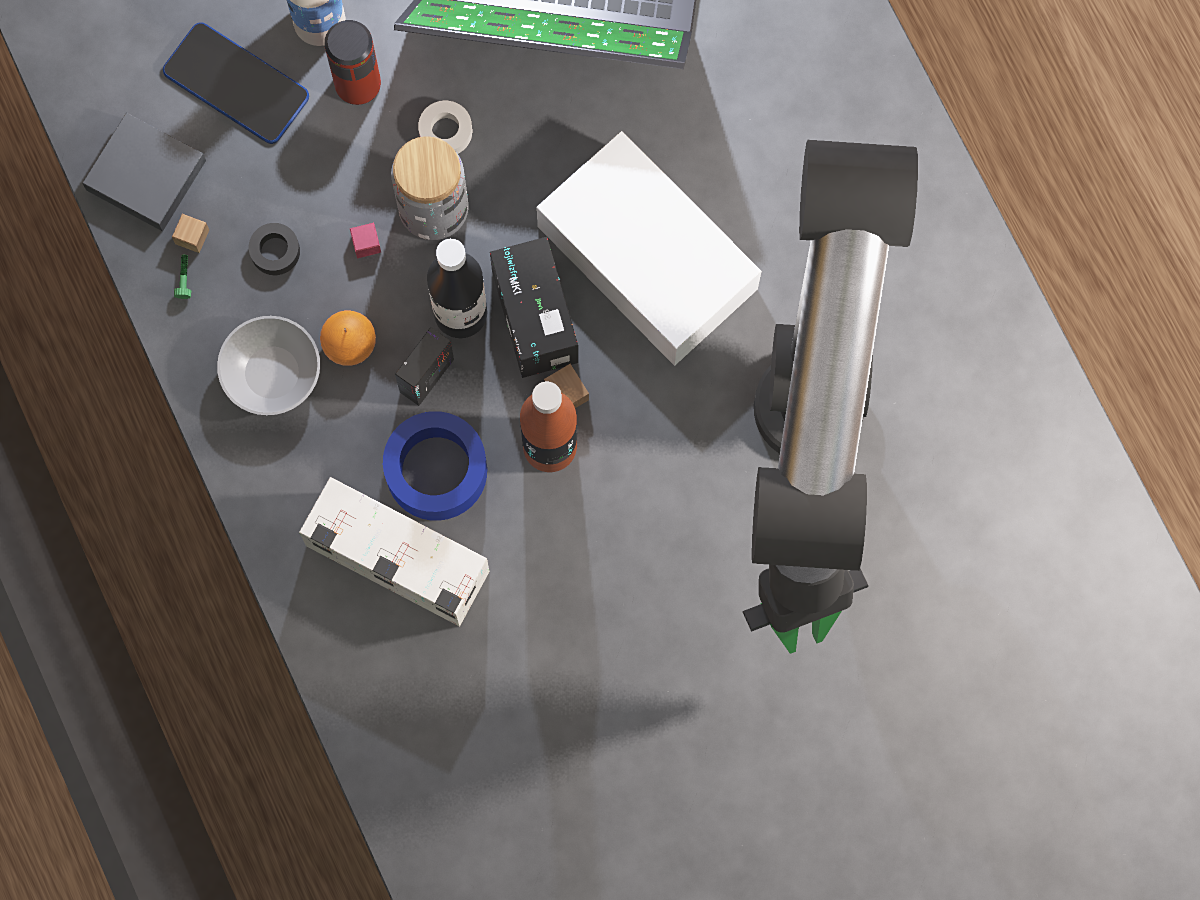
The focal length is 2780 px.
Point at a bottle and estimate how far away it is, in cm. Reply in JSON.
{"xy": [548, 428], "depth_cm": 292.1}
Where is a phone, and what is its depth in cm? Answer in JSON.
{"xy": [236, 83], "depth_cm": 317.3}
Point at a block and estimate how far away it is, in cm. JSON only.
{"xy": [570, 385], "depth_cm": 307.2}
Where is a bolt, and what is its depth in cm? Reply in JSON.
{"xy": [183, 280], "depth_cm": 311.5}
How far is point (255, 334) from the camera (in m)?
3.099
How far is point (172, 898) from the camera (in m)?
2.892
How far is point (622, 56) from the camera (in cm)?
300.4
